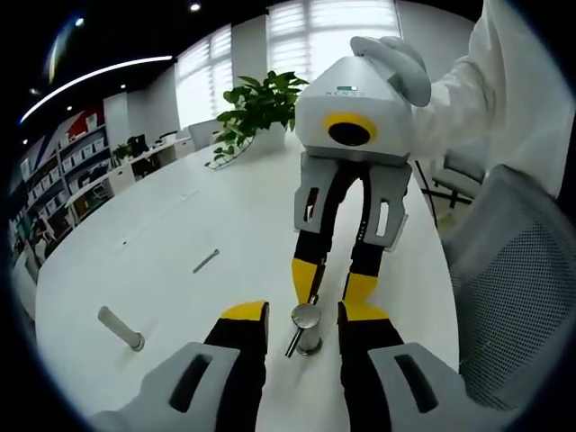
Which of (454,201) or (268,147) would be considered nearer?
(268,147)

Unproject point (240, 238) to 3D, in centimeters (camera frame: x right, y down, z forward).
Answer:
(-9.6, 3.0, 29.4)

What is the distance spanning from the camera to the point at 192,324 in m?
0.16

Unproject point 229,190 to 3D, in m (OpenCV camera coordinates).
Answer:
(-0.179, -0.074, 0.458)

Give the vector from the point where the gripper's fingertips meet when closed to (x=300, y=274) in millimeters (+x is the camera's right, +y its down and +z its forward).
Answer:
(-4, -16, 28)

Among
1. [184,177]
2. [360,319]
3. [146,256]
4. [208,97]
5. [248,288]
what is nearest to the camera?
[360,319]

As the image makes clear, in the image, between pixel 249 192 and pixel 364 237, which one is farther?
pixel 249 192

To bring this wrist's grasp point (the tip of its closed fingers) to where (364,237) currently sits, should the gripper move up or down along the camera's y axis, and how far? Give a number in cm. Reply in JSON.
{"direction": "up", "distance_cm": 4.6}

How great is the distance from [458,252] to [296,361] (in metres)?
0.28

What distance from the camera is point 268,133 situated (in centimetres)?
72.5

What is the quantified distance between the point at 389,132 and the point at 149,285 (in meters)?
0.33

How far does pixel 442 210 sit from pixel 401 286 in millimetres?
2156

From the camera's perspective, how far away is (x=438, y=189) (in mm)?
1983

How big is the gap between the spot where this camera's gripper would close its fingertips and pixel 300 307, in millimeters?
7

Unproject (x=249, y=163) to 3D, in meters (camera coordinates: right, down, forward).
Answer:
(-0.184, -0.204, 0.654)

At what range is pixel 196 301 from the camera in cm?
19.1

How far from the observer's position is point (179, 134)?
3.01m

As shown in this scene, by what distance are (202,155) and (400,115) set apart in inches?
42.04

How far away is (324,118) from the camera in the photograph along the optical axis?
0.09m

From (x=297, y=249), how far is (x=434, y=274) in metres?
0.20

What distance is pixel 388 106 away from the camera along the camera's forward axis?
0.07 meters

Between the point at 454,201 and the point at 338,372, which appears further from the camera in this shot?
the point at 454,201

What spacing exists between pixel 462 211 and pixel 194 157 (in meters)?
2.66

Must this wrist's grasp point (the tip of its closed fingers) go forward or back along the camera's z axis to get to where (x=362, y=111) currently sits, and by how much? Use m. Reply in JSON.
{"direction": "back", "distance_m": 0.039}

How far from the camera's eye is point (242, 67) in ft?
6.69

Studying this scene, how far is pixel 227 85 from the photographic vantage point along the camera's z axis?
2354 millimetres

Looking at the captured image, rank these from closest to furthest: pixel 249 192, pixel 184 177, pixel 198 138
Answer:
pixel 249 192 < pixel 184 177 < pixel 198 138
